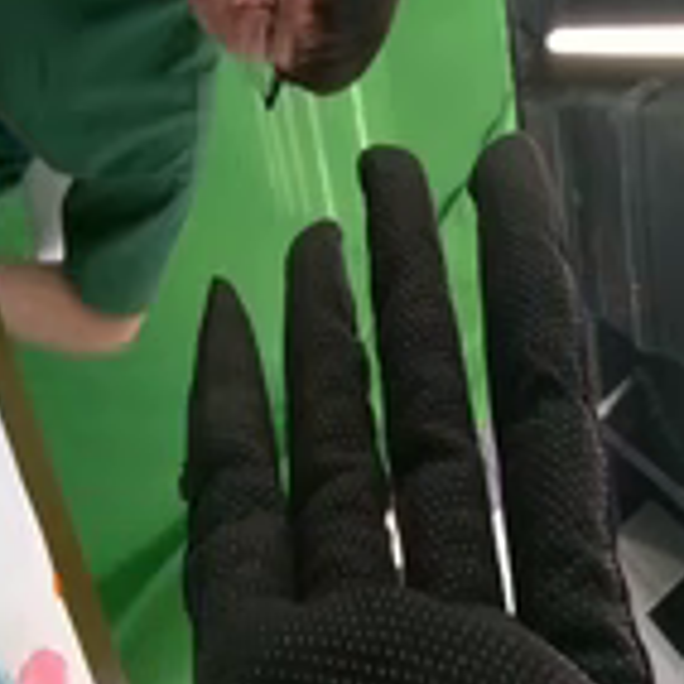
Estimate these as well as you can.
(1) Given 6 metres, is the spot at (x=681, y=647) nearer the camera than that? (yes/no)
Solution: Yes
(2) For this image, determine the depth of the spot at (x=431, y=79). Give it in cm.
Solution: The depth is 150.1 centimetres.
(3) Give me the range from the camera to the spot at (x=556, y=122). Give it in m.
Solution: It's 2.669 metres away.
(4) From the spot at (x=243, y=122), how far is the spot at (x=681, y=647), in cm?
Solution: Close to 258.2 centimetres.
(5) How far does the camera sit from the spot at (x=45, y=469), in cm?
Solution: Roughly 45.8 centimetres.
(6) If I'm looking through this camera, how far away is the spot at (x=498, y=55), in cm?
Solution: Depth: 153.8 centimetres.
